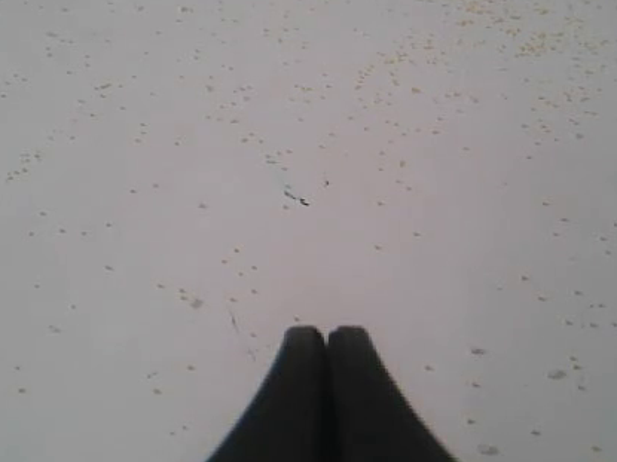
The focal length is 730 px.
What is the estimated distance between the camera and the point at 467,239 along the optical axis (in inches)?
12.20

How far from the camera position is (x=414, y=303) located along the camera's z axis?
29.0 centimetres

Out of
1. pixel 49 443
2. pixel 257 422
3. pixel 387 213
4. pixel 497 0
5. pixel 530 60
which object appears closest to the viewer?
pixel 257 422

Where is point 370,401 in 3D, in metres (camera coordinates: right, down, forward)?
(0.008, 0.021, 0.092)

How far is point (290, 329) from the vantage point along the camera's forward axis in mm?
280

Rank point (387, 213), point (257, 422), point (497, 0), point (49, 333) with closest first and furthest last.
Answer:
point (257, 422) < point (49, 333) < point (387, 213) < point (497, 0)

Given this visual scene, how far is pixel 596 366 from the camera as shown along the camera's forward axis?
0.880 ft

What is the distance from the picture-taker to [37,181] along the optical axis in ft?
1.14

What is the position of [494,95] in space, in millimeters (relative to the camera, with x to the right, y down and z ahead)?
(96, -70, 374)

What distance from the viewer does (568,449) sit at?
24.9 centimetres

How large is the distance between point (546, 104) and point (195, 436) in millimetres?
235

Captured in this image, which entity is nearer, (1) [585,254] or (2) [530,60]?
(1) [585,254]

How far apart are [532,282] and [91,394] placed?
0.17 meters

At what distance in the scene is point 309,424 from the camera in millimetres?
88

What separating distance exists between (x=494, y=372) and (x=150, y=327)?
130 mm

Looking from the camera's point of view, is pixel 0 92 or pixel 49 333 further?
pixel 0 92

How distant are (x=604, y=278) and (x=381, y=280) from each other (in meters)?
0.09

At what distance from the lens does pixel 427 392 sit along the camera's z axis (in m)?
0.27

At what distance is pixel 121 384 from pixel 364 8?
0.27 meters

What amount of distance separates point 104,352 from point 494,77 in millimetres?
239

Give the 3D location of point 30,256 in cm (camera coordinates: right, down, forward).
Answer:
(-11.8, 1.1, 31.6)

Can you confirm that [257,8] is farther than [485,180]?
Yes

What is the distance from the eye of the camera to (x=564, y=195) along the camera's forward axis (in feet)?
1.07
